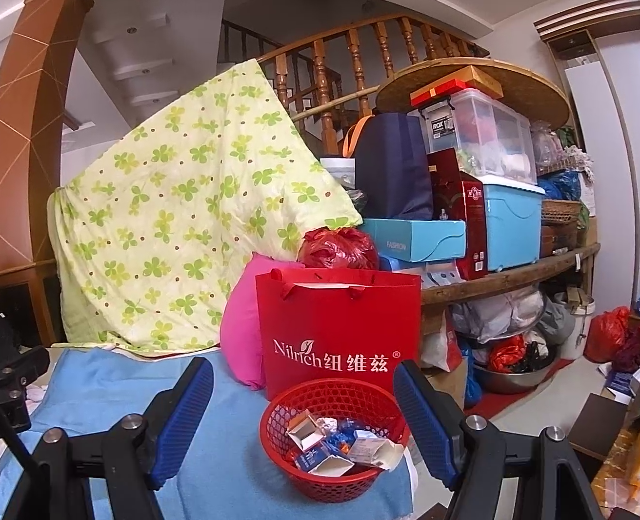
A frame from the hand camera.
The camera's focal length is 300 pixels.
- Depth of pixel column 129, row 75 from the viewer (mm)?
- Looks like 2502 mm.
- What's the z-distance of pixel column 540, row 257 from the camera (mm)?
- The camera is 1144 mm from pixel column 540, row 257.
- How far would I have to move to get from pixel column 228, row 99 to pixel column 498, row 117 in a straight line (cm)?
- My estimate is 119.7 cm.
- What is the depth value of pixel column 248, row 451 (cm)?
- About 49.9 cm from the camera.
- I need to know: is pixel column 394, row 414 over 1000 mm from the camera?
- no
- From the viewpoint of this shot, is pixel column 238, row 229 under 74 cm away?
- no
